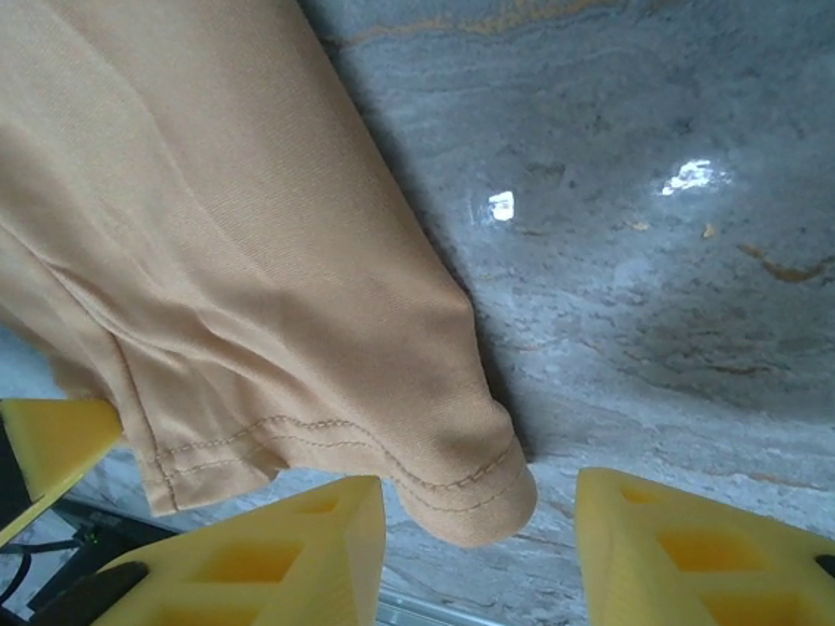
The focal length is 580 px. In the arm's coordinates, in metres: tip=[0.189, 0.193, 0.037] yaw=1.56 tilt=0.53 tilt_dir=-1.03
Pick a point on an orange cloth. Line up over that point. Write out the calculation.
Orange cloth: pixel (221, 268)
Where the gripper would land: (538, 384)
Gap right in the picture ≈ -0.065 m
Gap up in the picture ≈ 0.014 m
Picture right, in the arm's axes = (cos(yaw), sin(yaw)) = (cos(1.56), sin(1.56)) = (0.011, 1.000)
Picture up, in the arm's axes = (-sin(yaw), cos(yaw)) = (-1.000, 0.011)
Move = gap right × picture right + gap up × picture up = -0.065 × (0.011, 1.000) + 0.014 × (-1.000, 0.011) = (-0.015, -0.065) m
Goal = tip + move = (0.189, 0.193) + (-0.015, -0.065) = (0.174, 0.128) m
Length of the move = √((-0.015)² + (-0.065)²) = 0.067 m
Lined up before the move (within 0.02 m)? 0.067 ≥ 0.02, so no
